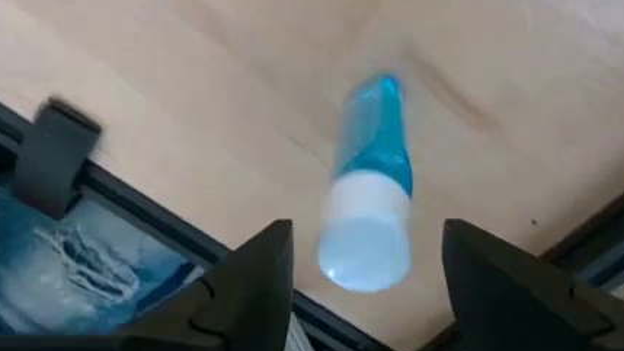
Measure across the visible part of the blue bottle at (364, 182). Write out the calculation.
Real size ≈ 2.1 cm
Edges: (333, 182), (412, 184)
Apparent size = sqrt((412 - 333)^2 + (184 - 182)^2) = 79 px
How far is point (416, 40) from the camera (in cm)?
17.5
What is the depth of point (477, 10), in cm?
16.7
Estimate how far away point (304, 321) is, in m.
0.244
